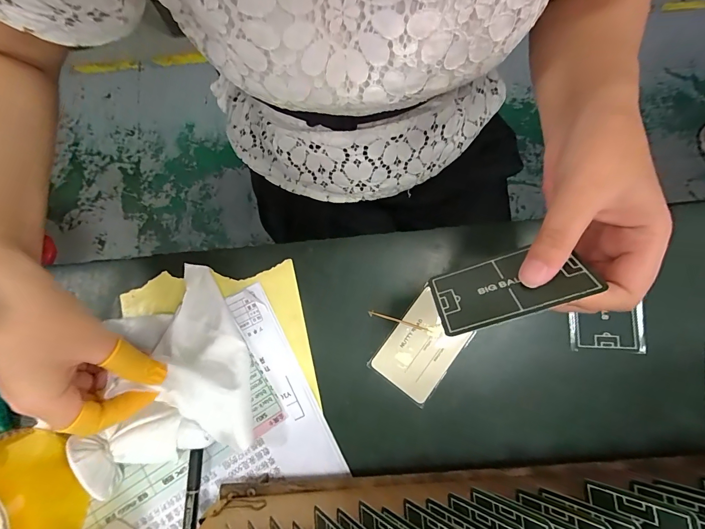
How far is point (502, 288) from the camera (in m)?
0.20
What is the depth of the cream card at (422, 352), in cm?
29.8
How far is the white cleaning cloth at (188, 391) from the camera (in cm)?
27.8
